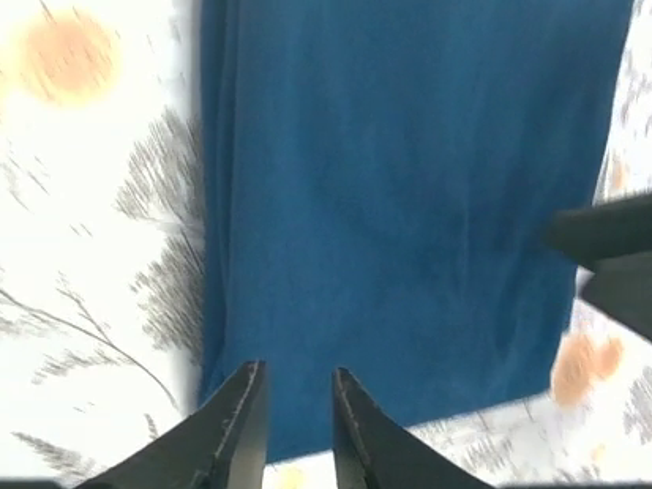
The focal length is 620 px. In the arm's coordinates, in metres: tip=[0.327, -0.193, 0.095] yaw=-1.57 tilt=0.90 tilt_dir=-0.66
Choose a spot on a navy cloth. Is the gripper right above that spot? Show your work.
Navy cloth: pixel (409, 78)
Spot straight below the gripper: (153, 317)
Error right in the image ~ 0.100 m
Error up in the image ~ 0.085 m
Image right, in the arm's axes = (cos(yaw), sin(yaw)) = (cos(-1.57), sin(-1.57)) = (0.001, -1.000)
Image up, in the arm's axes = (-sin(yaw), cos(yaw)) = (1.000, 0.001)
Move = error right * image right + error up * image up = 0.100 * (0.001, -1.000) + 0.085 * (1.000, 0.001) = (0.085, -0.100) m
Target = tip + move = (0.327, -0.193) + (0.085, -0.100) = (0.412, -0.293) m
Length of the move = sqrt(0.085**2 + (-0.100)**2) = 0.131 m
Lined up (within 0.02 m)? 0.131 >= 0.02, so no
